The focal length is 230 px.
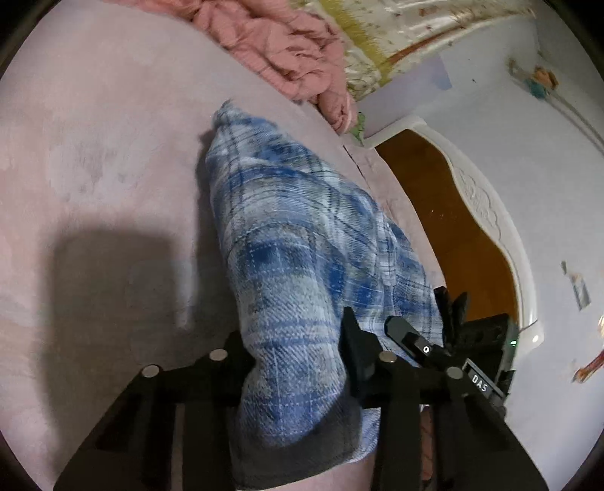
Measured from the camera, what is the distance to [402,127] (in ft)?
4.005

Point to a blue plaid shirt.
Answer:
(287, 212)

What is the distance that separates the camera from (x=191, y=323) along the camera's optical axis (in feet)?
0.344

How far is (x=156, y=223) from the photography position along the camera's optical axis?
11.2 cm

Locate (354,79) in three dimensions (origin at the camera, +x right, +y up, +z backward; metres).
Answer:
(0.255, 0.811, -0.849)

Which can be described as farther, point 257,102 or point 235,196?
point 257,102

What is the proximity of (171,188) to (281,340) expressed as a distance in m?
0.120

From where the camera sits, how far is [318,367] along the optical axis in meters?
0.068

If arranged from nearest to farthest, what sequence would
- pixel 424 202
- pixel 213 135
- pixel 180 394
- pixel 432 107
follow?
pixel 180 394, pixel 213 135, pixel 424 202, pixel 432 107

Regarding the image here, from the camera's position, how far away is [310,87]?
1.644ft

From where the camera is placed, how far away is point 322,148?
0.503 meters

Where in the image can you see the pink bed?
[94,151]

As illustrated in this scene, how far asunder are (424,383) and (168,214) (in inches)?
5.96

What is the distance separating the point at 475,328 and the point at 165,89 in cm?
40.7

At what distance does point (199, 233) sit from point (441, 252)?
103.8 cm

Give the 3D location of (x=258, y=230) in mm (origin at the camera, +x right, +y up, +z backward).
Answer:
(-17, 8, -95)

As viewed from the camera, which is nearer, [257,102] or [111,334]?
[111,334]

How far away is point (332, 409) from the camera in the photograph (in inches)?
2.47

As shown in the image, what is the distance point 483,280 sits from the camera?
2.447 feet
